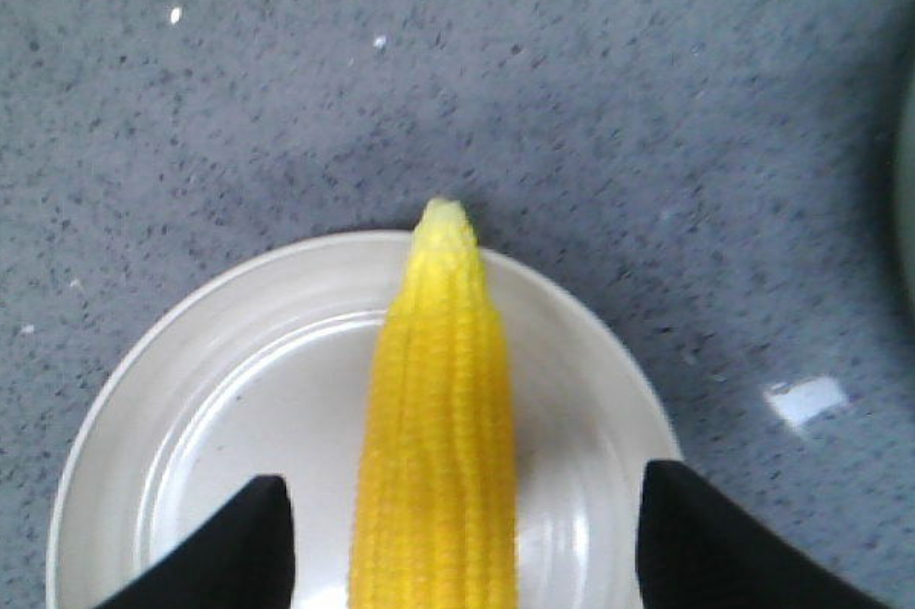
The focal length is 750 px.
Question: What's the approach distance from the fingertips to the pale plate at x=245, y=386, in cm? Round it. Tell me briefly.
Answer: 13 cm or so.

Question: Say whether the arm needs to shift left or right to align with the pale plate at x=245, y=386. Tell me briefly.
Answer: Left!

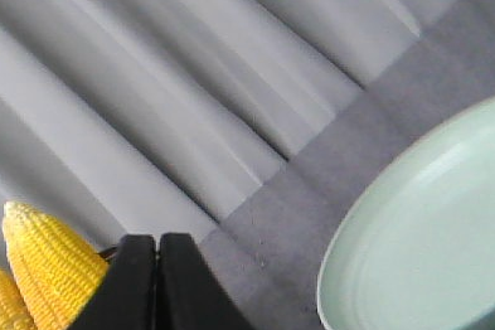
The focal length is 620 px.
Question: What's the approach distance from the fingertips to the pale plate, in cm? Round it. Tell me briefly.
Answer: 23 cm or so.

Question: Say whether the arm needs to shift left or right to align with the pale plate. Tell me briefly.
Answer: Right!

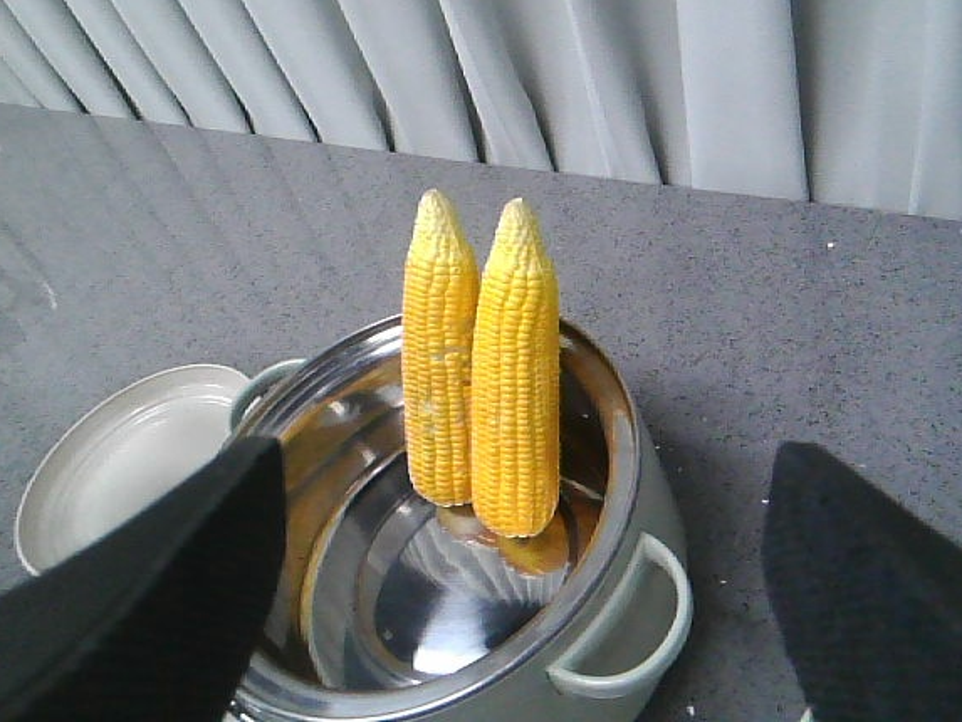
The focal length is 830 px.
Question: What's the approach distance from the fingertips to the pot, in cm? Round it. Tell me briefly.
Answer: 27 cm or so.

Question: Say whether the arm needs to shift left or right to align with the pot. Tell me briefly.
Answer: Left!

